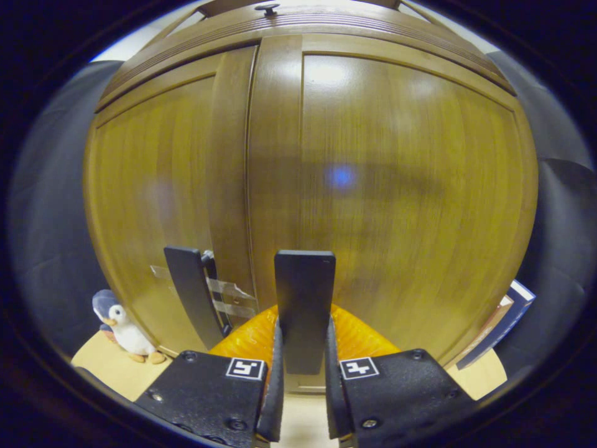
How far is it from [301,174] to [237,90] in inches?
3.46

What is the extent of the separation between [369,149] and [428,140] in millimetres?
45

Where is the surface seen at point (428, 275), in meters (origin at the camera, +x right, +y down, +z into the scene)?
(0.104, 0.046, 0.131)

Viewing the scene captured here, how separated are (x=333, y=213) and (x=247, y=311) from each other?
4.81 inches

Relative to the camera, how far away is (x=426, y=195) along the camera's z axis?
113 millimetres

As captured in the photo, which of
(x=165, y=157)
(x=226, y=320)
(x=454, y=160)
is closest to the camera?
(x=454, y=160)

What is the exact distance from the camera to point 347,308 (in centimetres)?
14.8

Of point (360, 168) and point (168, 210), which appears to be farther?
point (168, 210)

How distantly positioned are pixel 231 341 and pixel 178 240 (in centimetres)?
10.8

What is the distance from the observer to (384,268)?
133mm

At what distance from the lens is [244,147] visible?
0.395 ft

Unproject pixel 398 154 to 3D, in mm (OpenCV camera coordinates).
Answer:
(64, -51, 108)

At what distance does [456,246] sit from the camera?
0.12 meters

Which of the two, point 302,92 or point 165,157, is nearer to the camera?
point 302,92

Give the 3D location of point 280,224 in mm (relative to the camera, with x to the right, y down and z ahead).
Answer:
(-12, 1, 133)

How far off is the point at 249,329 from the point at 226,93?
0.595ft

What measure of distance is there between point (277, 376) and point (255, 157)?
137mm

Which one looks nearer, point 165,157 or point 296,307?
point 296,307

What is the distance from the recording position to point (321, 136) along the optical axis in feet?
0.37

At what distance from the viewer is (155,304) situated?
187mm

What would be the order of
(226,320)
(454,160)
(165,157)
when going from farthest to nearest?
(226,320) > (165,157) > (454,160)

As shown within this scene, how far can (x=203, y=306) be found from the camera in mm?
119

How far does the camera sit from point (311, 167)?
119 millimetres
